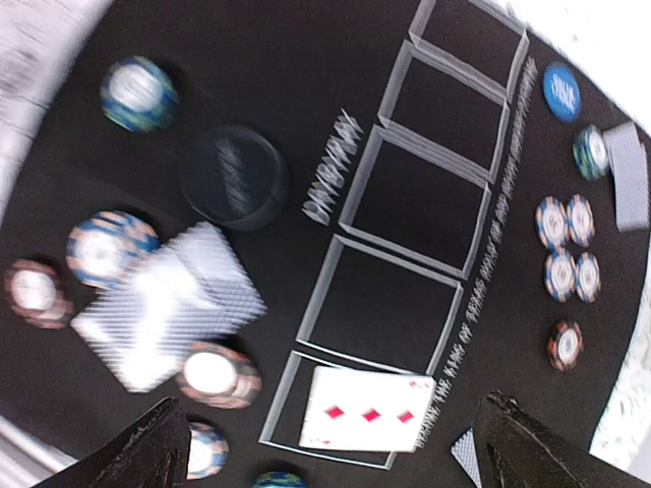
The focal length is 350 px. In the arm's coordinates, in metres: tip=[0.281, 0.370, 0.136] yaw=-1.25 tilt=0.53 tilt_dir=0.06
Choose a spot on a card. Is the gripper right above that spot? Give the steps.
Card: pixel (360, 411)
Going straight down, the gripper lands at: (301, 336)
Offset right in the picture ≈ 0.039 m
Offset up in the picture ≈ -0.056 m
Picture right, in the arm's axes = (cos(yaw), sin(yaw)) = (cos(-1.25), sin(-1.25)) = (0.315, -0.949)
Picture up, in the arm's axes = (-sin(yaw), cos(yaw)) = (0.949, 0.315)
Move = offset right × picture right + offset up × picture up = 0.039 × (0.315, -0.949) + (-0.056) × (0.949, 0.315) = (-0.041, -0.055) m
New position = tip + move = (0.281, 0.370) + (-0.041, -0.055) = (0.240, 0.315) m
Length of the move = √((-0.041)² + (-0.055)²) = 0.069 m
Lined up (within 0.02 m)? 0.069 ≥ 0.02, so no
